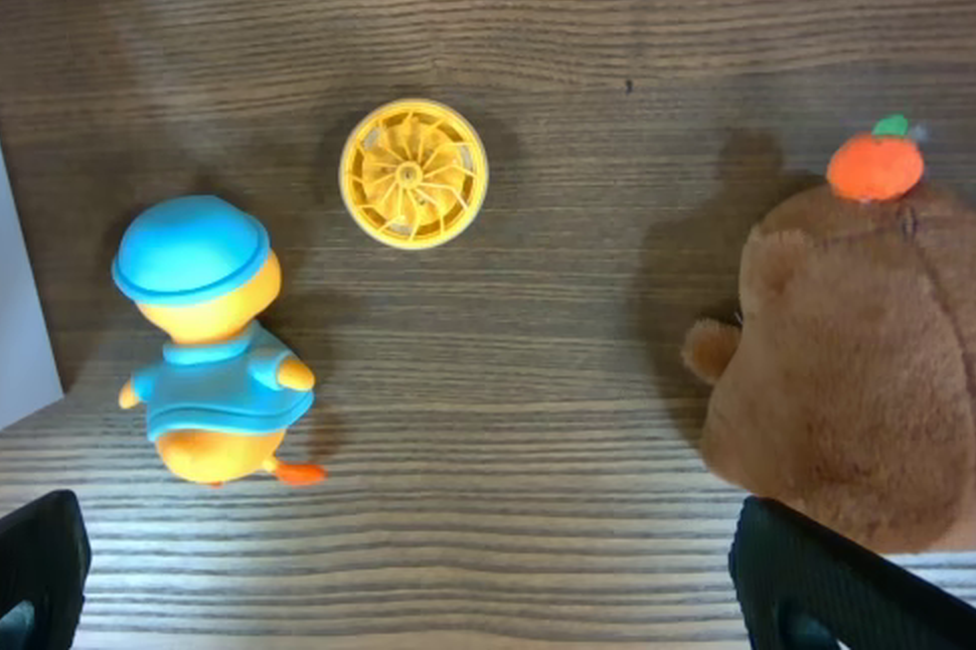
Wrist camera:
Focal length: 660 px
If the picture were reflected across its vertical centre line, is the yellow disc then to the left or right of the brown plush toy? Answer: right
To shift a zoomed-in viewing window from the yellow disc over to the brown plush toy, would the window move left or right? Answer: right
Turn the image a quarter turn anticlockwise: which of the yellow disc or the brown plush toy is then nearer the left-hand edge? Answer: the yellow disc
